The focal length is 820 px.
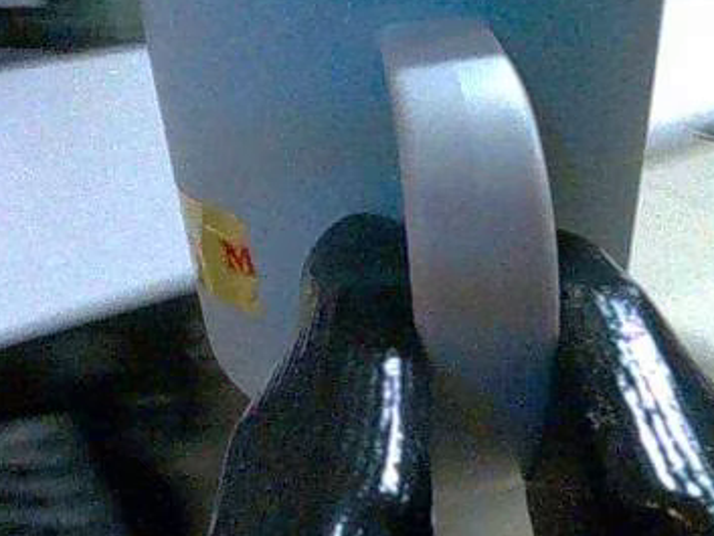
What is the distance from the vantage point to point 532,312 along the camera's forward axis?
2.62 inches

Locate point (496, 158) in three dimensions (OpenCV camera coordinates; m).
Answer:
(0.011, -0.009, 0.065)

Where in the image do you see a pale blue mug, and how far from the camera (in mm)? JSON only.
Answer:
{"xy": [399, 98], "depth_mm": 72}

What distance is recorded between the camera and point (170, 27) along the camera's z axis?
4.01 inches

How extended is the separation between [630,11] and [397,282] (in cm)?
4.9

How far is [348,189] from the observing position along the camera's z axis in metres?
0.098

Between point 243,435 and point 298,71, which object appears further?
point 298,71

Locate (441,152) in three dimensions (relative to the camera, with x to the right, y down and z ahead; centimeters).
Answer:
(0.7, -0.9, 6.6)

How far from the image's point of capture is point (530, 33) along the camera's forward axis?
87 mm

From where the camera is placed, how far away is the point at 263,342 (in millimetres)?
122

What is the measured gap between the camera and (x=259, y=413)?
0.219ft

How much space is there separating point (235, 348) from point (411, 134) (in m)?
0.069

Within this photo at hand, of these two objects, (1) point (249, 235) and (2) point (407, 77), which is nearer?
(2) point (407, 77)

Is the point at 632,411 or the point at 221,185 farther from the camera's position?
the point at 221,185

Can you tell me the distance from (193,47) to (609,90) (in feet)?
0.172

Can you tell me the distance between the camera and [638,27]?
10.0cm

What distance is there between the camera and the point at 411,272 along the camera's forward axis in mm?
68
